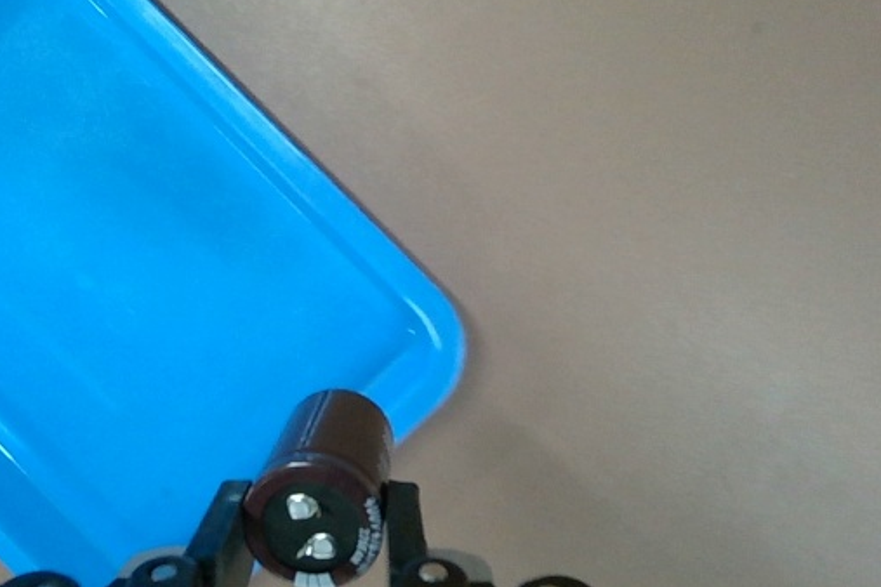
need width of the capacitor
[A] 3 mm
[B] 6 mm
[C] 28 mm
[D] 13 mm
[C] 28 mm
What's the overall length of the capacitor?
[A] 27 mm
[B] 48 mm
[B] 48 mm
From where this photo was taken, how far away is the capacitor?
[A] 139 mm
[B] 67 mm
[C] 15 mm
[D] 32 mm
[A] 139 mm
